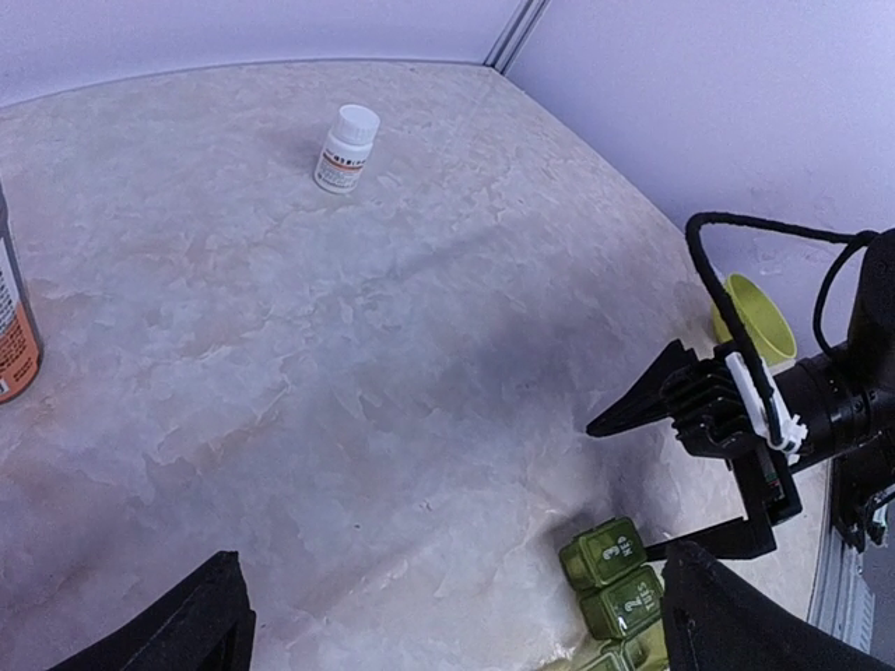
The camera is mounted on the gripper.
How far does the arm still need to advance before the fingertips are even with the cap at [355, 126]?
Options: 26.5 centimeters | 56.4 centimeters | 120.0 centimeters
26.5 centimeters
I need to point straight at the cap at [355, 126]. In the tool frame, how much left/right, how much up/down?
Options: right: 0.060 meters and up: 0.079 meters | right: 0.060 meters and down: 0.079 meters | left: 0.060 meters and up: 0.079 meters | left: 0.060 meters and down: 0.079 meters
left: 0.060 meters and up: 0.079 meters
